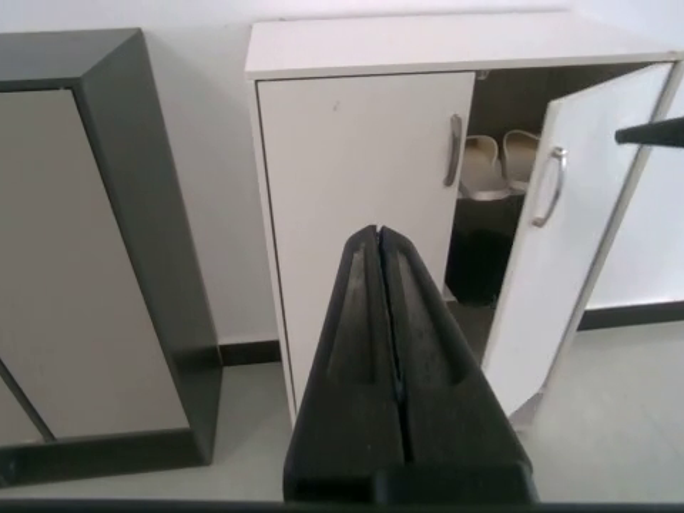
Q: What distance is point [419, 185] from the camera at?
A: 54.7 centimeters
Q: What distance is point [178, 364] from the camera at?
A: 71.1 centimeters
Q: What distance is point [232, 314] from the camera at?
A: 97.0 centimeters
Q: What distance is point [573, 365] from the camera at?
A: 100.4 centimeters
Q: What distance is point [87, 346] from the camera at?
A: 64.2 centimeters
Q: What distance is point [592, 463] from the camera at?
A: 84.9 centimeters
